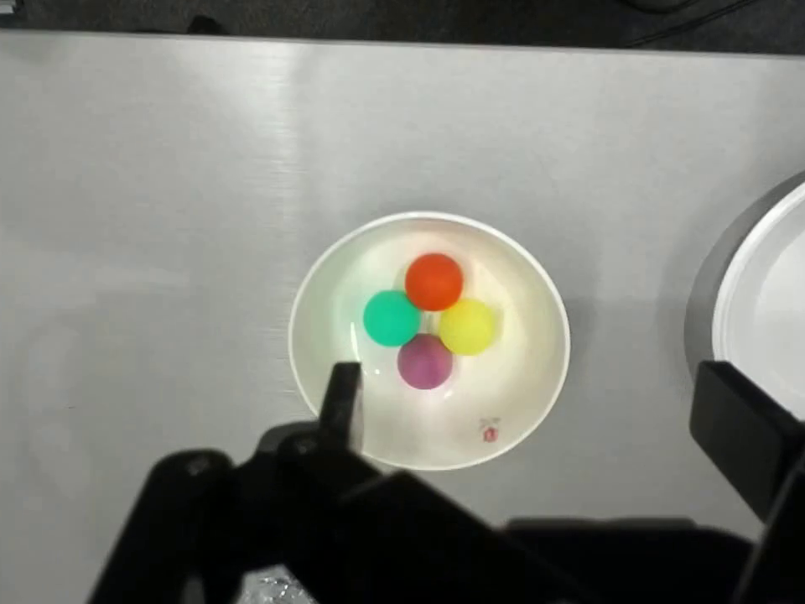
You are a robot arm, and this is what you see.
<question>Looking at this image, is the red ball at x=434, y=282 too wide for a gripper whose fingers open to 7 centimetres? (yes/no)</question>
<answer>No</answer>
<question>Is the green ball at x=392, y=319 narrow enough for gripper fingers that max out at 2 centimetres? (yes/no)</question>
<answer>No</answer>
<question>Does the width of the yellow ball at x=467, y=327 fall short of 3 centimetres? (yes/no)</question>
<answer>No</answer>
